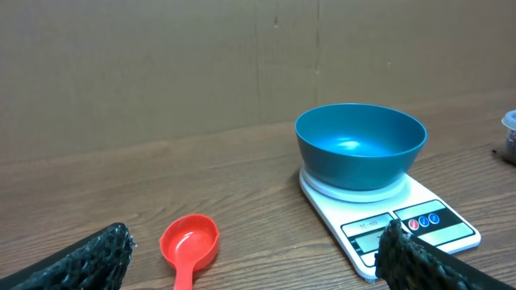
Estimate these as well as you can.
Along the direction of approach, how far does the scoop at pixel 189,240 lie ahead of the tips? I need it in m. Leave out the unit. 0.159
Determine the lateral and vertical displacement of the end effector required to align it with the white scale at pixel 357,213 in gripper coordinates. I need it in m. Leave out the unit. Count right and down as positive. (+0.120, +0.141)
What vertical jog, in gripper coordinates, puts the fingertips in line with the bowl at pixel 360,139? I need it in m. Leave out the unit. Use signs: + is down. +0.106
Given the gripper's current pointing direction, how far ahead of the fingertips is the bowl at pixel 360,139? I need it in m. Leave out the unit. 0.315
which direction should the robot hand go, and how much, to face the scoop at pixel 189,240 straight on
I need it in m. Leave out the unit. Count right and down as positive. (-0.083, +0.166)
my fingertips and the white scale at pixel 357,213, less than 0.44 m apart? Yes
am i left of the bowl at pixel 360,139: Yes
